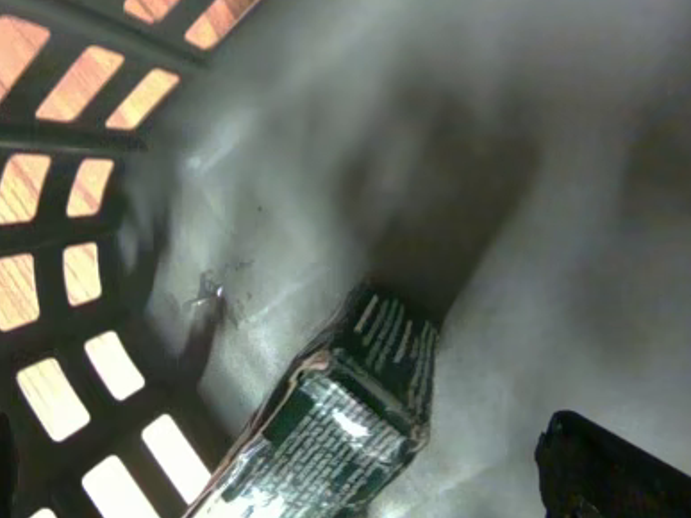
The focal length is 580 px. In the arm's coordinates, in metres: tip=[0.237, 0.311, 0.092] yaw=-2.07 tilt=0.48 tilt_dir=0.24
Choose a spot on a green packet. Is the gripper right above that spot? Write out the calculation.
Green packet: at (336, 431)
Spot straight below the gripper: (285, 423)
Gap right in the picture ≈ 0.009 m
Gap up in the picture ≈ -0.001 m
Picture right, in the arm's axes = (cos(yaw), sin(yaw)) = (cos(-2.07), sin(-2.07)) = (-0.479, -0.878)
Picture up, in the arm's axes = (-sin(yaw), cos(yaw)) = (0.878, -0.479)
Move = gap right × picture right + gap up × picture up = 0.009 × (-0.479, -0.878) + (-0.001) × (0.878, -0.479) = (-0.005, -0.007) m
Goal = tip + move = (0.237, 0.311) + (-0.005, -0.007) = (0.232, 0.304) m
Length of the move = √((-0.005)² + (-0.007)²) = 0.009 m
Lined up (within 0.02 m)? 0.009 < 0.02, so yes
